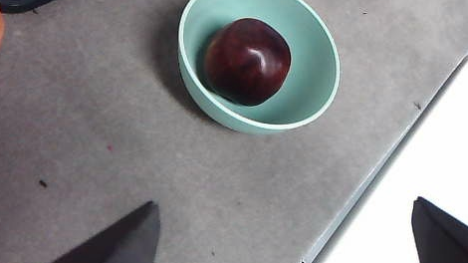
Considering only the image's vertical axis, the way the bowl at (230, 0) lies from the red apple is up.
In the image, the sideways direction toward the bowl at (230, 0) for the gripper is left.
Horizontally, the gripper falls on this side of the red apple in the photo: right
